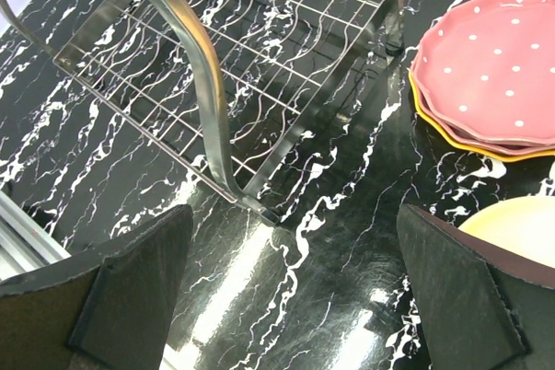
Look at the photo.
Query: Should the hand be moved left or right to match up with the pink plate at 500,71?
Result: right
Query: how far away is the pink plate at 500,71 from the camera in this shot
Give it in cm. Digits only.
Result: 35.7
